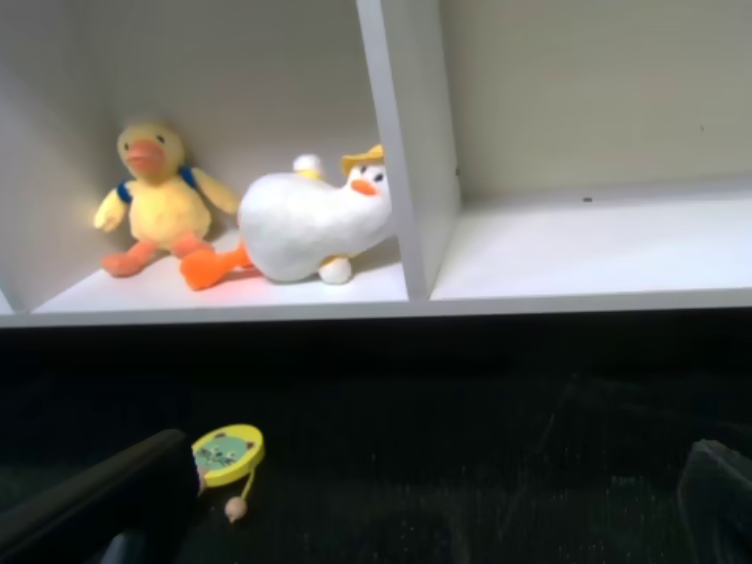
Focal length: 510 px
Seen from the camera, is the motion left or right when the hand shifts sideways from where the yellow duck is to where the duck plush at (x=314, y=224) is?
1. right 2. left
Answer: 1. right
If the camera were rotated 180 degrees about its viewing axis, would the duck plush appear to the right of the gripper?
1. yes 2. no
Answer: 1. yes
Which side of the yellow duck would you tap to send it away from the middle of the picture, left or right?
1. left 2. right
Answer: 2. right
